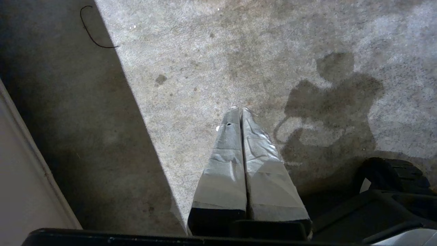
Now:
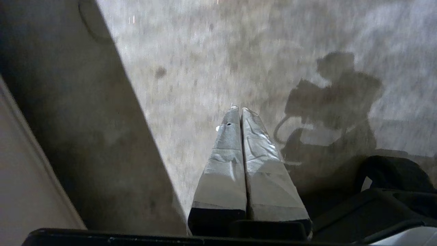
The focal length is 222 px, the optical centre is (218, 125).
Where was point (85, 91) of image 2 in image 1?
[86, 97]
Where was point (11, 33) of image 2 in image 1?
[13, 39]
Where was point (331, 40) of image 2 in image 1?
[330, 49]
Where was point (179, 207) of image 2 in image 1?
[178, 213]
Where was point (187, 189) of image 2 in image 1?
[185, 194]
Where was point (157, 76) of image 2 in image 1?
[157, 83]
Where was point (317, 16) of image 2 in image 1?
[316, 27]
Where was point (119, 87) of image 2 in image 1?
[119, 93]
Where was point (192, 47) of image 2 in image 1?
[193, 55]
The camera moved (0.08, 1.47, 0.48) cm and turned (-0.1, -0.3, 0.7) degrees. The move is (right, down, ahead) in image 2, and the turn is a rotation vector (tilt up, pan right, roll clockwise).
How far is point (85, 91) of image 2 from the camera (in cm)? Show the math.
Same point in image 1: (86, 97)
Lens distortion: small
With the camera's turn undone = (86, 97) rotated by (0.1, 0.3, -0.7) degrees = (87, 98)
Parallax in y = 98 − 91 = 7 px, too small to triangulate
Depth by eye ≈ 48.3 cm
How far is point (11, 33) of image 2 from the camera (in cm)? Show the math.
Same point in image 1: (13, 39)
Lens distortion: small
With the camera's turn undone = (13, 39) rotated by (0.1, 0.3, -0.7) degrees = (14, 41)
Parallax in y = 41 − 33 = 8 px, too small to triangulate
Depth by eye ≈ 46.0 cm
